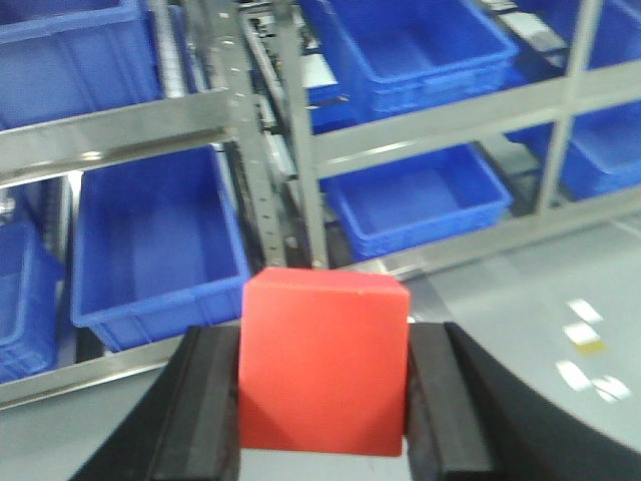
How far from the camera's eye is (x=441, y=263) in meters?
1.223

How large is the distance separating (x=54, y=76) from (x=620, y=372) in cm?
122.7

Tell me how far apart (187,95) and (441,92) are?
20.60 inches

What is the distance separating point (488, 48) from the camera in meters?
1.121

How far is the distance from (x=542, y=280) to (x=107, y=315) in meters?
1.028

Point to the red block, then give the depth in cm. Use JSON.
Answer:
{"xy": [324, 365], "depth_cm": 10.1}

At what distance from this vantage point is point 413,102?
3.388 ft

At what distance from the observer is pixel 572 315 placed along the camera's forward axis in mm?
1195

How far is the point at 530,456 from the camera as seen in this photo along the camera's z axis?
6.6cm

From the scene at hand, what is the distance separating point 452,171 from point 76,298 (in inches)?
38.55

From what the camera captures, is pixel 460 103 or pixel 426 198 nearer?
pixel 460 103

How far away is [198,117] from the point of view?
84.7cm

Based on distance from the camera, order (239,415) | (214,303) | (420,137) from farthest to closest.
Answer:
(214,303) → (420,137) → (239,415)

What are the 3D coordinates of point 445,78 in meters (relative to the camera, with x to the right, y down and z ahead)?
(0.257, -0.299, 1.017)

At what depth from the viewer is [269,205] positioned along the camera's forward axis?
106.7 cm

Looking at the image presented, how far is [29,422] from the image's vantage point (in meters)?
1.120

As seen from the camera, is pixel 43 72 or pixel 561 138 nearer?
pixel 43 72

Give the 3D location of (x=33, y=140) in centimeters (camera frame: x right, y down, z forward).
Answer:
(-44.3, -13.0, 77.3)
